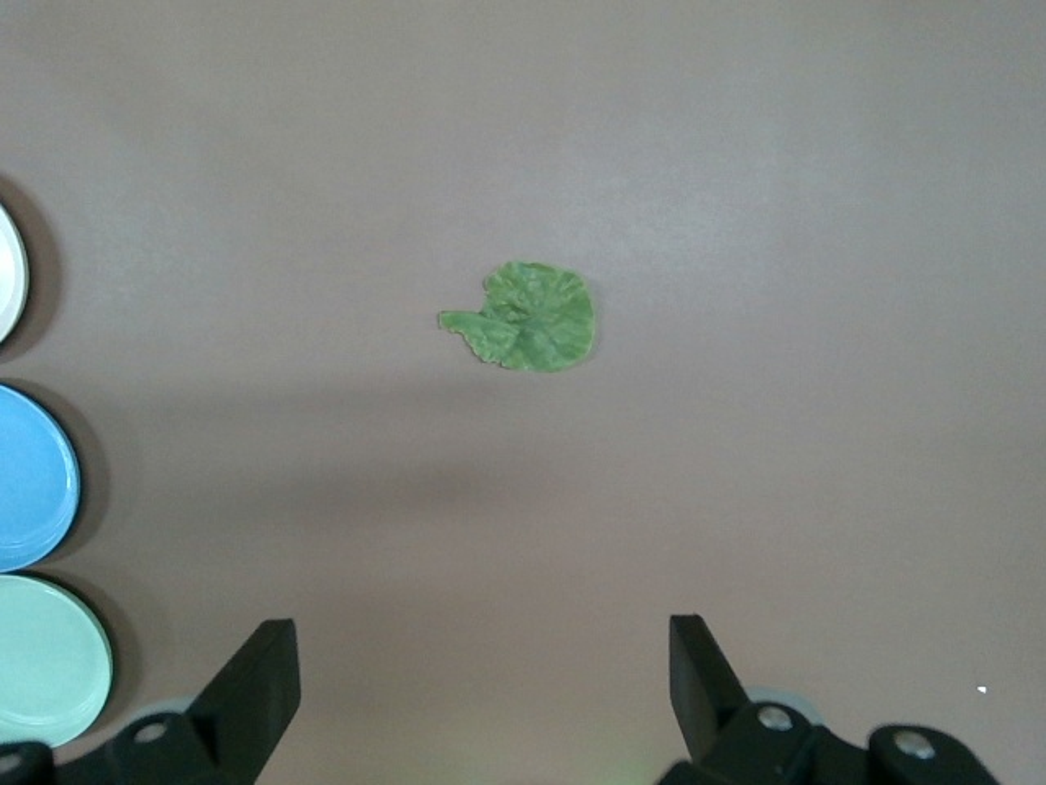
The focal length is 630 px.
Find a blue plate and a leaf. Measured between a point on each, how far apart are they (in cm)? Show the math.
Blue plate: at (38, 458), depth: about 63.3 cm
Leaf: at (535, 322), depth: about 60.2 cm
Difference across the image: about 51.9 cm
Depth difference = 63.3 - 60.2 = 3.1 cm
Total distance = sqrt(difference across the image^2 + depth difference^2) = sqrt(51.9^2 + 3.1^2) = 52.0 cm
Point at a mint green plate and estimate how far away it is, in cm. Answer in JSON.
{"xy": [56, 654], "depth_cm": 66.2}
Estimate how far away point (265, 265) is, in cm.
60.1
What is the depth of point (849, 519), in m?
0.626
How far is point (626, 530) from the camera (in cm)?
63.5
